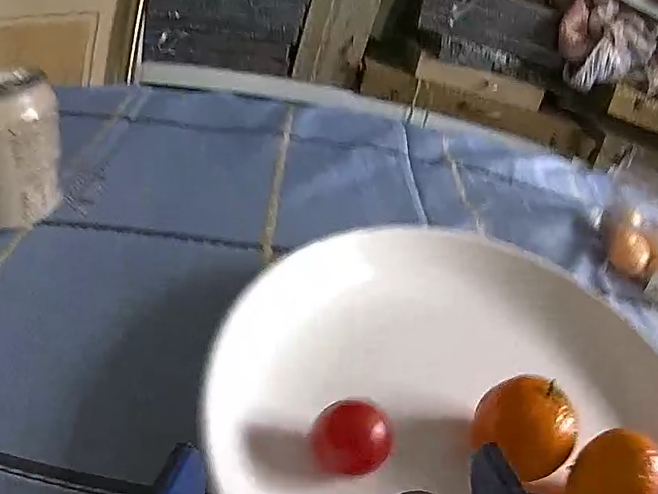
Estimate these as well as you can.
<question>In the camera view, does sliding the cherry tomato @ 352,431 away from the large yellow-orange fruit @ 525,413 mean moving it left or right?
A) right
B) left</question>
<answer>B</answer>
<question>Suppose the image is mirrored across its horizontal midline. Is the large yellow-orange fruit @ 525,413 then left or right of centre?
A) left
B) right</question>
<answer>B</answer>
